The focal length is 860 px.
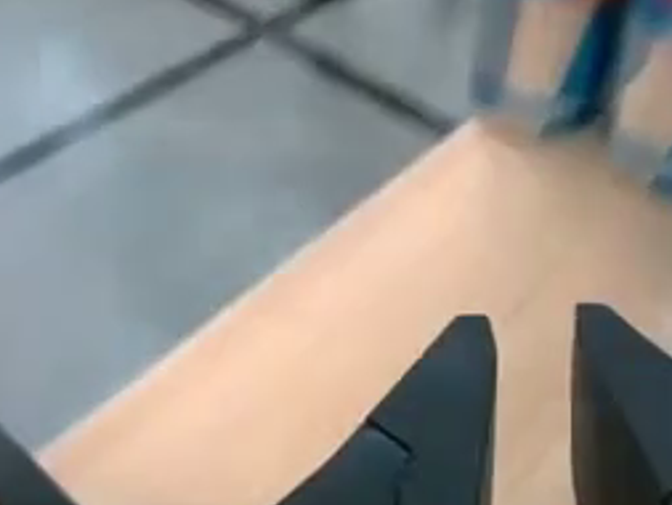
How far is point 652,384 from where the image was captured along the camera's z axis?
0.080 m

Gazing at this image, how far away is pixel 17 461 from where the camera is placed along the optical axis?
0.681ft

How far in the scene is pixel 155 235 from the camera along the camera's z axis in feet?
5.516

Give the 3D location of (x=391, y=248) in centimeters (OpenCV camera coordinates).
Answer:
(1.9, -0.2, 29.2)

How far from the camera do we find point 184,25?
218.1 centimetres

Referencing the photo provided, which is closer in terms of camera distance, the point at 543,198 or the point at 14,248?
the point at 543,198

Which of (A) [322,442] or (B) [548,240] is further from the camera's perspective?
(B) [548,240]

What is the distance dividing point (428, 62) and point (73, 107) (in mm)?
816

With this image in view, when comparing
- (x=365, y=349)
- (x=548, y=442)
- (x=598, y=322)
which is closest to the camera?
(x=598, y=322)

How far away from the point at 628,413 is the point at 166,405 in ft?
0.647

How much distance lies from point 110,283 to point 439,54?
37.38 inches

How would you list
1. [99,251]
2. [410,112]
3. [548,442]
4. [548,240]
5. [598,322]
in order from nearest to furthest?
[598,322]
[548,442]
[548,240]
[99,251]
[410,112]

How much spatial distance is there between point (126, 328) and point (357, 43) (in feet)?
3.089

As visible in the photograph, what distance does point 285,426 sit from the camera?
24.8 centimetres

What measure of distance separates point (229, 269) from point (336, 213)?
0.768ft

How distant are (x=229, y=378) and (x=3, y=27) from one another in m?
2.196

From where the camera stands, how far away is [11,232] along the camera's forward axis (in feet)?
5.618

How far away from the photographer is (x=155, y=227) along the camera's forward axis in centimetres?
169.9

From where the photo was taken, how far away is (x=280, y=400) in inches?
10.00

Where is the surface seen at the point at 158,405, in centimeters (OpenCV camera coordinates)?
(-5.0, 4.3, 25.5)

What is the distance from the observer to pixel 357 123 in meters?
1.876

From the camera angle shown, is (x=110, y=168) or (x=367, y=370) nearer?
(x=367, y=370)

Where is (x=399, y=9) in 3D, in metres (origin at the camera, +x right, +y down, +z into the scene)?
(0.166, -0.627, 2.187)
